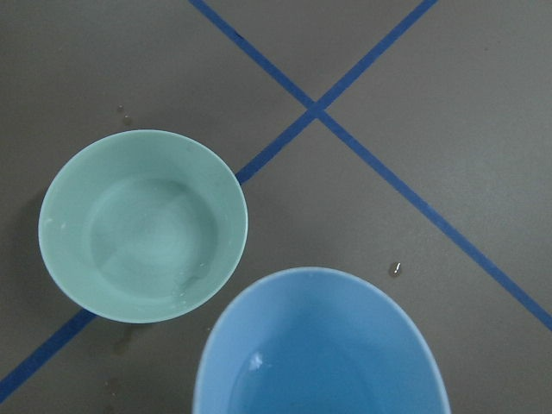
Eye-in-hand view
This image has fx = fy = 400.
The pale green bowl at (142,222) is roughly 117 mm across.
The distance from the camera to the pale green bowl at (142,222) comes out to 275 mm.
